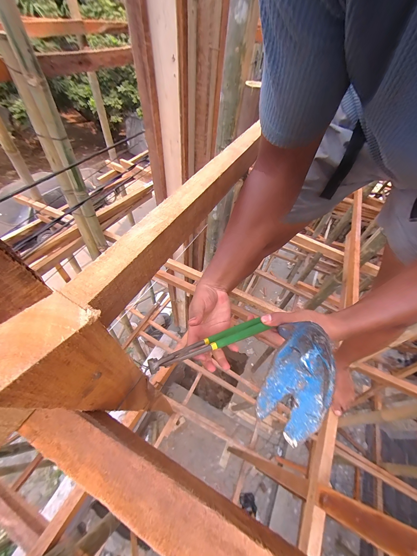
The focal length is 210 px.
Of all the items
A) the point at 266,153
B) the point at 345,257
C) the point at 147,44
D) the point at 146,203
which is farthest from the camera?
the point at 146,203

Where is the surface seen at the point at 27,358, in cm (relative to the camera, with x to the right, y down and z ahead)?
(-8.7, 3.9, 10.0)

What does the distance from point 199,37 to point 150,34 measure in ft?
0.703

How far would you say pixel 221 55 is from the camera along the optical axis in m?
0.947

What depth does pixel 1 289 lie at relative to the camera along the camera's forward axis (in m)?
0.145

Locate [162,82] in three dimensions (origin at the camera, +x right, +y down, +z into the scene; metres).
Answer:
(-0.174, -0.745, 0.788)

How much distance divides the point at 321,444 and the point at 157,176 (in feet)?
4.502

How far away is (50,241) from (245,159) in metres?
1.170

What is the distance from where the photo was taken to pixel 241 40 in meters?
0.467

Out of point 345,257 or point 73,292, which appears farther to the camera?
point 345,257

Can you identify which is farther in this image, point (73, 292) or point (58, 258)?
point (58, 258)

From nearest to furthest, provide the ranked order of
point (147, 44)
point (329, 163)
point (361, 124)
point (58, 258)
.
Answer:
point (361, 124), point (329, 163), point (147, 44), point (58, 258)

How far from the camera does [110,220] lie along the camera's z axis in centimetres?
137.9

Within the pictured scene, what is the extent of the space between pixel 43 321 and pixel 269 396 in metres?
0.127

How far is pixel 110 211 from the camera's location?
1352 millimetres

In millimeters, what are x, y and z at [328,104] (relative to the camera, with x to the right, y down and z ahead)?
(149, -215, 256)

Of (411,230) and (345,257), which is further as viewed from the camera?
(345,257)

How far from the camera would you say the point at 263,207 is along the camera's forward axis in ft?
1.257

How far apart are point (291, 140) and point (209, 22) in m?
0.915

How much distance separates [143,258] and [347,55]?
27.9cm

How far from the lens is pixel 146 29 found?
2.319ft

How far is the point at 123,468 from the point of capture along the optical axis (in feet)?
0.530

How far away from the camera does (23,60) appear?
25.77 inches
